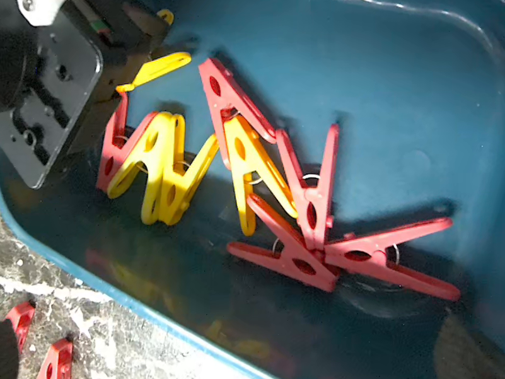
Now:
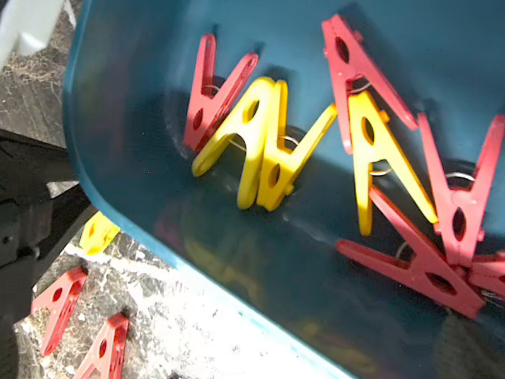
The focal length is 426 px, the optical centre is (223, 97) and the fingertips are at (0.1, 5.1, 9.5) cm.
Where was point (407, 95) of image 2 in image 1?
[269, 117]
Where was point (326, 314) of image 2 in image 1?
[226, 311]
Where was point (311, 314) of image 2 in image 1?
[215, 313]
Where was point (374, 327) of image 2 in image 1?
[262, 314]
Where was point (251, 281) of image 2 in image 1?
[165, 292]
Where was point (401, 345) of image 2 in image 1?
[282, 324]
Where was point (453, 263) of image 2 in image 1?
[311, 248]
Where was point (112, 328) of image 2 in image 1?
[56, 352]
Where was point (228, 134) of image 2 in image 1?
[134, 162]
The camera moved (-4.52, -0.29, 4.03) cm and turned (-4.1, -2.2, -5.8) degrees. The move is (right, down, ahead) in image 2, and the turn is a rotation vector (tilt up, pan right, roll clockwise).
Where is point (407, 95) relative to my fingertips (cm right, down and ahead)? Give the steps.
Same point in image 1: (269, 117)
Lens distortion: small
Corrected for the turn = (269, 117) rotated by (4.1, 2.2, 5.8) degrees = (285, 92)
Disparity in x = 285 - 407 = -122 px
Pixels from centre = 285 - 223 = 62 px
Depth = (focal length * move right - pixels from centre * move ahead) / disparity = (426 * (-4.52) - 62 * 4.03) / (-122) = (-1925.52 - 249.86) / (-122) = -2175.38 / (-122) = 17.8 cm
Right of the camera = (x - centre x) * depth / focal length = (407 - 223) * 17.8 / 426 = 7.7 cm
Down from the camera = (y - centre y) * depth / focal length = (95 - 97) * 17.8 / 426 = -0.1 cm
From the fingertips = (right, down, depth) - fingertips = (7.7, -0.1, 17.8) - (0.1, 5.1, 9.5) = (7.6, -5.2, 8.3) cm
Between the fingers? no
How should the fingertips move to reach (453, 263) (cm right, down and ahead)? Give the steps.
Same point in image 1: (311, 248)
Lens distortion: small
Corrected for the turn = (311, 248) rotated by (4.1, 2.2, 5.8) degrees = (312, 224)
Disparity in x = 312 - 453 = -141 px
Pixels from centre = 312 - 223 = 89 px
Depth = (focal length * move right - pixels from centre * move ahead) / disparity = (426 * (-4.52) - 89 * 4.03) / (-141) = (-1925.52 - 358.67) / (-141) = -2284.19 / (-141) = 16.2 cm
Right of the camera ≈ 8.8 cm
Down from the camera ≈ 5.9 cm
From the fingertips = (right, down, depth) - fingertips = (8.8, 5.9, 16.2) - (0.1, 5.1, 9.5) = (8.7, 0.8, 6.7) cm
Between the fingers? no
